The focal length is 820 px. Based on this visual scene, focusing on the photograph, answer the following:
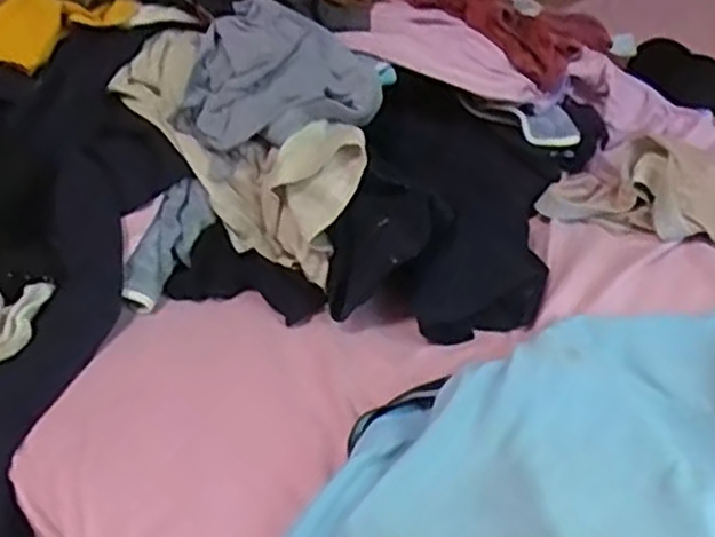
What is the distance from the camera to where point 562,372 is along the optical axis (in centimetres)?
60.0

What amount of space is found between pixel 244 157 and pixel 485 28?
0.321m

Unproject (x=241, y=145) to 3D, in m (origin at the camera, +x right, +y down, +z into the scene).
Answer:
(-0.107, -0.113, 0.767)

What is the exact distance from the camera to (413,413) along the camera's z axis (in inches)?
23.65

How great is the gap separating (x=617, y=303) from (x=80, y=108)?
538mm

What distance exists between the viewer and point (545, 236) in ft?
2.721

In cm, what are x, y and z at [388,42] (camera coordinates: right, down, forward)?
(3.3, -23.4, 86.5)

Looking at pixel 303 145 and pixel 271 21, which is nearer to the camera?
pixel 303 145

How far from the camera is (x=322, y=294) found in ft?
2.458

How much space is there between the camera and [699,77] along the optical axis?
1.069 m

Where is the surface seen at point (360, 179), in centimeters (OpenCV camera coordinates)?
(0.3, -7.6, 70.4)

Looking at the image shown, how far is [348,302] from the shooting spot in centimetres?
70.2

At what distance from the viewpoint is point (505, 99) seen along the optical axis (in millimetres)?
868

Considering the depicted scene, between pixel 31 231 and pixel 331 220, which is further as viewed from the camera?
pixel 31 231

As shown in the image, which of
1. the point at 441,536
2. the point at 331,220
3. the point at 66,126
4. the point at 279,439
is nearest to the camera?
the point at 441,536

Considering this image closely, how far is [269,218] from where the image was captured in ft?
2.602

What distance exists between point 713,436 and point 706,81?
655 millimetres

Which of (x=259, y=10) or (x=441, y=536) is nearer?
(x=441, y=536)

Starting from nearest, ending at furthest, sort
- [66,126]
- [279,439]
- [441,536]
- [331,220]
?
1. [441,536]
2. [279,439]
3. [331,220]
4. [66,126]

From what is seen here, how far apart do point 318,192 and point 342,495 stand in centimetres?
28.3

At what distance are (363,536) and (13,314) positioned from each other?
39.0 centimetres

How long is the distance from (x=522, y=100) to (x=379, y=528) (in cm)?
52.3

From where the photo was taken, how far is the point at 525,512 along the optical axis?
505 millimetres
